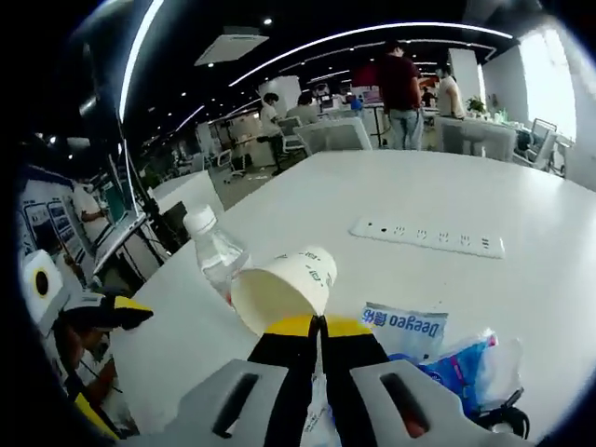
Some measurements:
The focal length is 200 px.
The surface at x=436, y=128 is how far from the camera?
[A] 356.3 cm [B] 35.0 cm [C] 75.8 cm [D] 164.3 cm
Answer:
[C]
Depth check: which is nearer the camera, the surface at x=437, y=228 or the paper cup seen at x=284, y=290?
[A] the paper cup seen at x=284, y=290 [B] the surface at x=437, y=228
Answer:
[A]
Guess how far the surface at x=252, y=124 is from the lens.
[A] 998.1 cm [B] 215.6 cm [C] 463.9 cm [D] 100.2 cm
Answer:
[C]
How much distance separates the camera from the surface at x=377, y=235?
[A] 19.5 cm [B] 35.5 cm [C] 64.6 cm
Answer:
[B]
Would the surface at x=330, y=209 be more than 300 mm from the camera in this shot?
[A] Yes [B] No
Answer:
[A]
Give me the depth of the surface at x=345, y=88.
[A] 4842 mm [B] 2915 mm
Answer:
[B]
